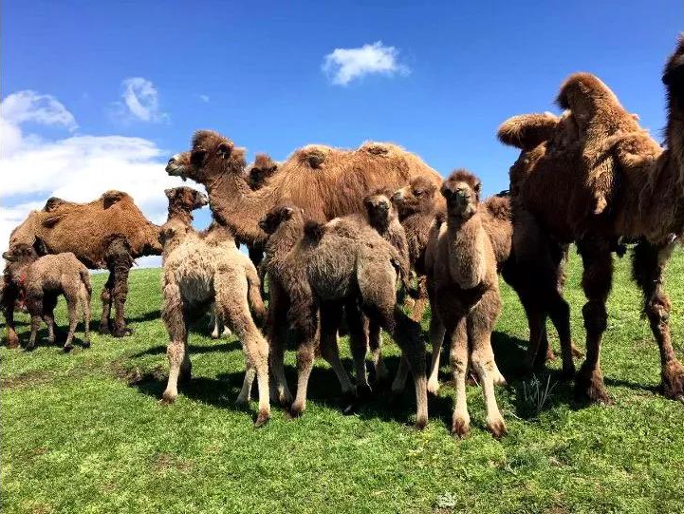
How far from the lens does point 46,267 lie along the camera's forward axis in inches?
470

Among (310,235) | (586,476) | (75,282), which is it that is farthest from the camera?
(75,282)

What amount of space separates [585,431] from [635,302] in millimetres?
6661

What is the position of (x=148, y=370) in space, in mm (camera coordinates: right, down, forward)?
(-3468, 2022, 8987)

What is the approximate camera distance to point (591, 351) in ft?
20.0

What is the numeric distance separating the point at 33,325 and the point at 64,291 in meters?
1.08

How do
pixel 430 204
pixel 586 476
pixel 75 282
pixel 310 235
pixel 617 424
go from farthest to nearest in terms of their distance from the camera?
pixel 75 282 → pixel 430 204 → pixel 310 235 → pixel 617 424 → pixel 586 476

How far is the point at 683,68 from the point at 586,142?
8.52 ft

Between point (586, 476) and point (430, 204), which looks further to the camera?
point (430, 204)

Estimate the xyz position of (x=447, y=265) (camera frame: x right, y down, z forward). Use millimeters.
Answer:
(1182, 95, 5618)

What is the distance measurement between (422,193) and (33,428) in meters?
6.43

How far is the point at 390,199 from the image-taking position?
7.08 meters

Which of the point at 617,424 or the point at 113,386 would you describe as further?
the point at 113,386

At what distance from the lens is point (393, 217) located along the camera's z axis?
22.6 ft

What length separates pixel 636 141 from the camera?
238 inches

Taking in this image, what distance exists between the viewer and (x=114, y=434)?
6176 millimetres

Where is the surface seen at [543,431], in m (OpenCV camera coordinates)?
(2.20, 1.91, 5.46)

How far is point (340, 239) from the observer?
6387mm

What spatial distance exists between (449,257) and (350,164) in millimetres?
4638

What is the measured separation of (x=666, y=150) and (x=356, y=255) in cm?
345

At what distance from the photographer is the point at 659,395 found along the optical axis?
620 centimetres

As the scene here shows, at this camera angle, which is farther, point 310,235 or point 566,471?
point 310,235

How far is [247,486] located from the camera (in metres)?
4.80
